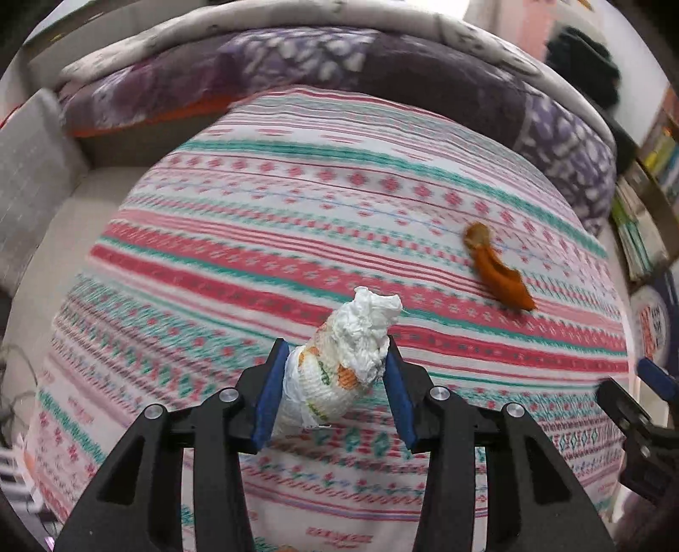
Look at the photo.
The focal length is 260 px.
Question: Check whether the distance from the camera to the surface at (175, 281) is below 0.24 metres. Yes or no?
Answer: Yes.

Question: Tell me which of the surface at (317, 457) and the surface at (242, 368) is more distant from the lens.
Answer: The surface at (242, 368).

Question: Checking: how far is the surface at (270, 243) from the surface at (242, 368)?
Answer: 0.091 metres.

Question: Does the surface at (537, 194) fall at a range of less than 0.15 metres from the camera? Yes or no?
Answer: No.

